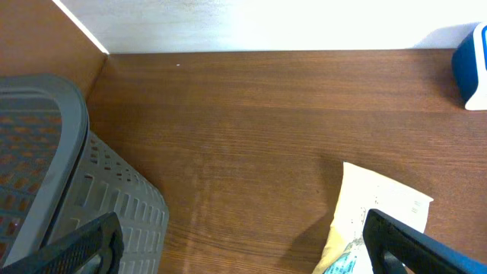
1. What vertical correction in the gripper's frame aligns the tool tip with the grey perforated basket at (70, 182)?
down by 3.4 centimeters
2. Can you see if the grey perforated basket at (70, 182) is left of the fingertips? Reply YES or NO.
YES
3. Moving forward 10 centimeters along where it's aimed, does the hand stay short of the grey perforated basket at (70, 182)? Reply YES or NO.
NO
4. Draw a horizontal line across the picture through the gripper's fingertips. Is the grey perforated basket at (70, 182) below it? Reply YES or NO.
NO
